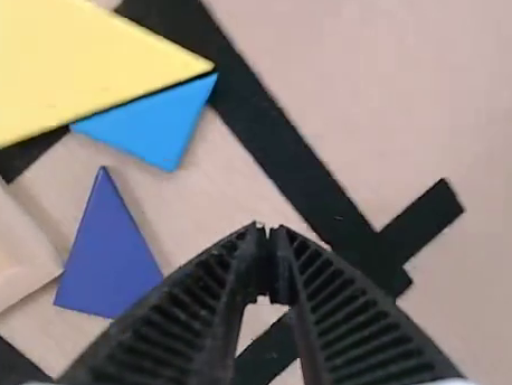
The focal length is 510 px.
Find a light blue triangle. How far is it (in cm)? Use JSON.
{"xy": [151, 128], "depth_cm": 16.2}
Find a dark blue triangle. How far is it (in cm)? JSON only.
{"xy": [111, 265], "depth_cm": 16.7}
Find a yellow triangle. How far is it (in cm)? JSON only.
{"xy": [44, 58], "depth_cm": 15.1}
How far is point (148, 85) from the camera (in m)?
0.159
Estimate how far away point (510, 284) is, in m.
0.212
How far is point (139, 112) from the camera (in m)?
0.160
